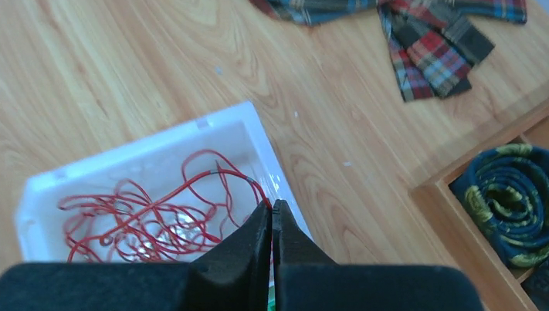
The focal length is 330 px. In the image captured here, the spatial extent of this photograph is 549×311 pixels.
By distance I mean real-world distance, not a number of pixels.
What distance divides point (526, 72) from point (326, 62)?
20.9cm

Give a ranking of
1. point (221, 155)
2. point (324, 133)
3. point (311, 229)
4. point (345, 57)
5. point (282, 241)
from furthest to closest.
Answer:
1. point (345, 57)
2. point (324, 133)
3. point (311, 229)
4. point (221, 155)
5. point (282, 241)

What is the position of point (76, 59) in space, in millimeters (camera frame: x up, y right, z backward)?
(88, -179, -310)

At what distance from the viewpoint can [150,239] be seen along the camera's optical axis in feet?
0.859

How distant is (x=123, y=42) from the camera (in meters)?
0.317

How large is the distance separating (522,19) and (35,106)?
480 mm

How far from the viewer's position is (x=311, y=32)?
1.087 feet

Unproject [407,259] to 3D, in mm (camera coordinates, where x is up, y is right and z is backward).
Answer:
(-88, 112, -272)

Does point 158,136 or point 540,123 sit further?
point 540,123

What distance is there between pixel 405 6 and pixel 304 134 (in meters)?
0.171

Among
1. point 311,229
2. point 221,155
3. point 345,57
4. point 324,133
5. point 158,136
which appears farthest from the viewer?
point 345,57

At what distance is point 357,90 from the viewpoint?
12.41 inches

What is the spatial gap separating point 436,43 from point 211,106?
0.226 meters

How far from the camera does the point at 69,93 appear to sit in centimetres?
29.9

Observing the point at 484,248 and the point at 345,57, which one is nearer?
the point at 484,248

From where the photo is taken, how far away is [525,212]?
0.247 m

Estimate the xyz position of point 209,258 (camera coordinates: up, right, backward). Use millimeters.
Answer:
(-26, -16, -83)

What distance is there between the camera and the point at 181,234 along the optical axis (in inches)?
10.37

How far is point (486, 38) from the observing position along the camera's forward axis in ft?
1.082

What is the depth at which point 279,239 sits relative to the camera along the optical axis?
0.310 feet

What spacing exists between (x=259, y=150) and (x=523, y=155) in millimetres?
200

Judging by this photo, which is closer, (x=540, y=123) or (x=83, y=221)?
(x=83, y=221)

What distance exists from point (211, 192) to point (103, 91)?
13.6cm
